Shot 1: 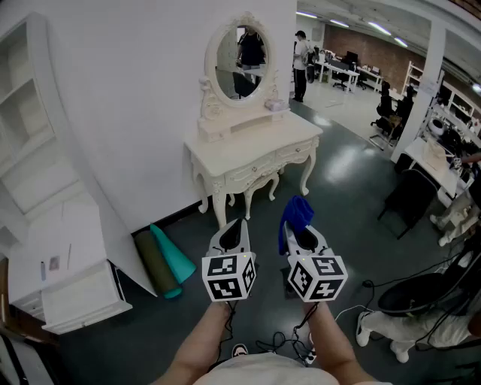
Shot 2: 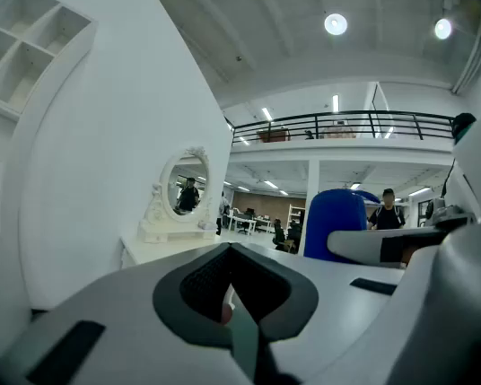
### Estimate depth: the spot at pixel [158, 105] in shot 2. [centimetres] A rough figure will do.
78

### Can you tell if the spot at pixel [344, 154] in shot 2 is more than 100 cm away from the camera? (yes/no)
Yes

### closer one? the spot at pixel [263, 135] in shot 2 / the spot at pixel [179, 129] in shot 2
spot at pixel [179, 129] in shot 2

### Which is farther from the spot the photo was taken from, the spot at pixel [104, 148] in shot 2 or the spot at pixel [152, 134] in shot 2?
spot at pixel [152, 134] in shot 2

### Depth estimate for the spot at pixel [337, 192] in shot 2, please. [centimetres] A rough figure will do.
15

